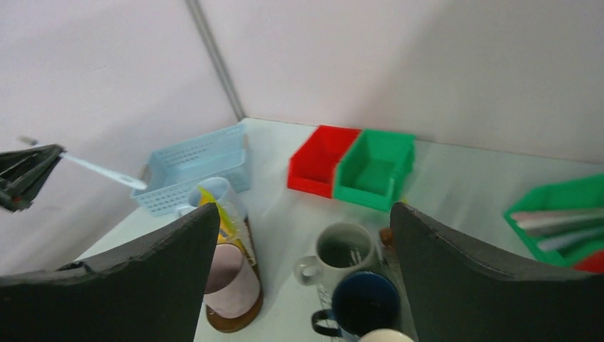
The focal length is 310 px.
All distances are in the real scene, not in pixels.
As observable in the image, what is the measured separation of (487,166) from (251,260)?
19.59 inches

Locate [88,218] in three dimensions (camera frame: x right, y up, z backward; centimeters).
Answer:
(-55.9, -11.9, -78.6)

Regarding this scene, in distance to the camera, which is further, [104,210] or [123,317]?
[104,210]

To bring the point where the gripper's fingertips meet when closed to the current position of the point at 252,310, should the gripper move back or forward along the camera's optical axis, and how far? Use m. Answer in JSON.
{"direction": "forward", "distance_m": 0.329}

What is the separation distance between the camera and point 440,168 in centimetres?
64.4

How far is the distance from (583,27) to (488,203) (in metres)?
0.31

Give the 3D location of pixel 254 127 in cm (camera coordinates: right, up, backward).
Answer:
(-16.2, 14.7, -99.5)

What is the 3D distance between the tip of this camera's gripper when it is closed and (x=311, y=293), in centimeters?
40.2

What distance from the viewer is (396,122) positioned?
775mm

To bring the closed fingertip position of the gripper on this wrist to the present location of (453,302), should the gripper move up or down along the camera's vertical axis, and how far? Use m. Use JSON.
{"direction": "down", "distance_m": 0.020}

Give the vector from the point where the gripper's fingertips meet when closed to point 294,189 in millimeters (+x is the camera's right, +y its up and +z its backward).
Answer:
(-22, -22, -540)

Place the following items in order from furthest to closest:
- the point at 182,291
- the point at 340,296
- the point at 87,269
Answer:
the point at 340,296 > the point at 182,291 > the point at 87,269

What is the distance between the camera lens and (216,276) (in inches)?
19.38

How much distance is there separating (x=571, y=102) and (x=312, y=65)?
0.55 m

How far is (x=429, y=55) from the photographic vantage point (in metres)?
0.63

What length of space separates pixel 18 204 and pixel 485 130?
825mm

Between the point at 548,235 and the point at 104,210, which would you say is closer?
the point at 548,235

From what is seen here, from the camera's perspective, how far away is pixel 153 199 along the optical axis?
2.432 ft

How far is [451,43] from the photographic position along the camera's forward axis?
592mm

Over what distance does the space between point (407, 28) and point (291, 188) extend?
411mm

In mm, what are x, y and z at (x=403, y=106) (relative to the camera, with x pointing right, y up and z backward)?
(238, 158, -734)

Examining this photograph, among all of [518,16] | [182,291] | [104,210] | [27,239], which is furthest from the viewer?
[104,210]

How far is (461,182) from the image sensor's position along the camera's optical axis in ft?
1.97

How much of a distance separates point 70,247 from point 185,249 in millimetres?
867

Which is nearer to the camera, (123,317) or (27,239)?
(123,317)

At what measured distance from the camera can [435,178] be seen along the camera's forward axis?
0.63 metres

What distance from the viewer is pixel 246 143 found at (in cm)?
77.4
